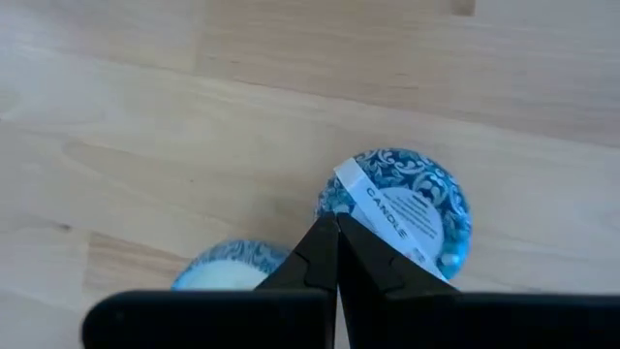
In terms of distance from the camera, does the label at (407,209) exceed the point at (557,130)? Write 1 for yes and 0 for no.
0
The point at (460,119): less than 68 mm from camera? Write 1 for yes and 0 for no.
0
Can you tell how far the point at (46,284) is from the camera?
180 mm
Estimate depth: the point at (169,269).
167 mm
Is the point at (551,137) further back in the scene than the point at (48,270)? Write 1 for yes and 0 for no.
0
